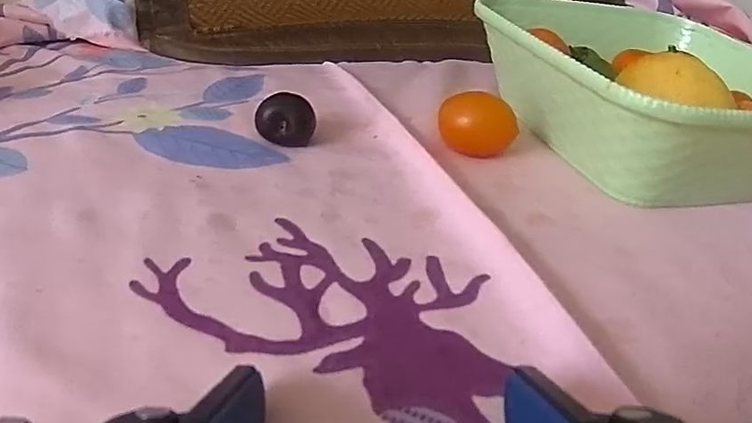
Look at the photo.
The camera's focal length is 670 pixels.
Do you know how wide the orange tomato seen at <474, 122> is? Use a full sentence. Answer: A grasp on the orange tomato seen at <474, 122> requires a jaw opening of about 3.6 cm.
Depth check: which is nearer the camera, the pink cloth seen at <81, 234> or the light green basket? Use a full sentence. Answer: Out of the pink cloth seen at <81, 234> and the light green basket, closest to the camera is the pink cloth.
